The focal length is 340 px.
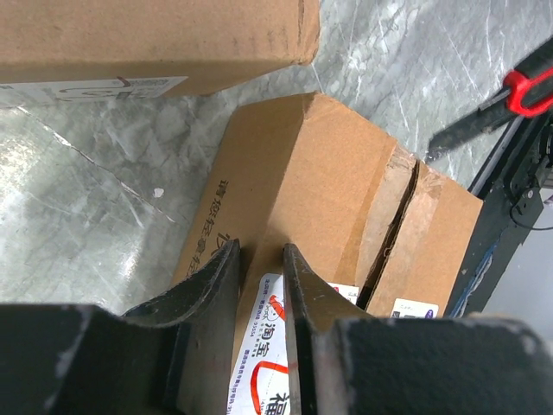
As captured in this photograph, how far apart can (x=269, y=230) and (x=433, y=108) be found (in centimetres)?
25.6

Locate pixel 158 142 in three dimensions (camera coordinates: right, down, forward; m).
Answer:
(-0.070, -0.040, 0.201)

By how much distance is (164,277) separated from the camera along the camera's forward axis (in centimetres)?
21.8

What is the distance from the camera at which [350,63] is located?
261 mm

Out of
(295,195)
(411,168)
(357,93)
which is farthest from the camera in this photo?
(357,93)

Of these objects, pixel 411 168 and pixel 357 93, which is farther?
pixel 357 93

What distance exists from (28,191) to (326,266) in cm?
15.7

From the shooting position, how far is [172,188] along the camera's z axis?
210 millimetres

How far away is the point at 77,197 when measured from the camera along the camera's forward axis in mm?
185

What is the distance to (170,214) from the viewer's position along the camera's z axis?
0.698 ft

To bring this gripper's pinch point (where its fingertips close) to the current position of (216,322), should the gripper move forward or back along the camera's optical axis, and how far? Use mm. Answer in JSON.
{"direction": "back", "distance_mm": 54}

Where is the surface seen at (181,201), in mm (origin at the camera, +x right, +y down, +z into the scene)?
(-60, -5, 214)

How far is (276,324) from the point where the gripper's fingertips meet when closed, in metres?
0.035

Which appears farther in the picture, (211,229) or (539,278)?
(539,278)

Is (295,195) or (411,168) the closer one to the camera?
(295,195)

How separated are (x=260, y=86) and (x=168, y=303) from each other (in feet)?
0.596

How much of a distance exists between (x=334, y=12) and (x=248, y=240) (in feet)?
0.634

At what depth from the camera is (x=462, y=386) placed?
3.0 cm

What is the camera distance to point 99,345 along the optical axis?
0.131ft

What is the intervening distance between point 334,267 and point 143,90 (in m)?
0.122

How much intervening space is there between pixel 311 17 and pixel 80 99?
11.7cm

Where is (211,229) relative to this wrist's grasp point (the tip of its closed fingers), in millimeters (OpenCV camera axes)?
(-30, -7, 38)

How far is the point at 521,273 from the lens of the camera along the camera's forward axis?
470 millimetres

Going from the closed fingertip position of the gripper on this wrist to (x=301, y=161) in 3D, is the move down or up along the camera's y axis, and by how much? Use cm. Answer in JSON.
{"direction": "up", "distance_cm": 3.8}

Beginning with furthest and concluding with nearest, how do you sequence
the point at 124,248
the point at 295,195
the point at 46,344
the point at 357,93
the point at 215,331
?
the point at 357,93 → the point at 124,248 → the point at 295,195 → the point at 215,331 → the point at 46,344

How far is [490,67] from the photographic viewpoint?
353 mm

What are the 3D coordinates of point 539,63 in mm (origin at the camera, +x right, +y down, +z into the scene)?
(117, -65, 148)
